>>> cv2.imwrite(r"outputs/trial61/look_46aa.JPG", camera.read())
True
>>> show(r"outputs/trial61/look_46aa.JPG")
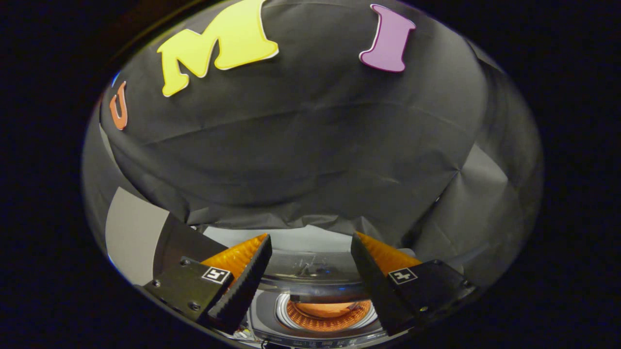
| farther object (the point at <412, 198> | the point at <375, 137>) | The point at <412, 198>. |
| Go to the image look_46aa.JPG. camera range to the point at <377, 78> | 28.5 cm. |
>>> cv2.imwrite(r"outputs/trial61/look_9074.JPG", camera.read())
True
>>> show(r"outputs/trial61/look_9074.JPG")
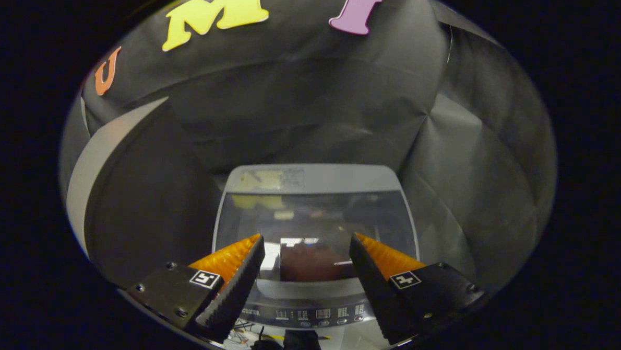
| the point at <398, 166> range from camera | 60.4 cm. |
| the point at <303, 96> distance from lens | 42.9 cm. |
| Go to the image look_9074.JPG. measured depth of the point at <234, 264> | 9.3 cm. |
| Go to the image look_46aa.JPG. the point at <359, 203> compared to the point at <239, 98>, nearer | The point at <239, 98>. |
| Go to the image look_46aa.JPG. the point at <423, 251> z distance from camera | 47.1 cm. |
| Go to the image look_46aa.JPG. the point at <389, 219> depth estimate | 67.7 cm. |
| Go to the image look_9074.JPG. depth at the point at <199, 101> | 35.6 cm. |
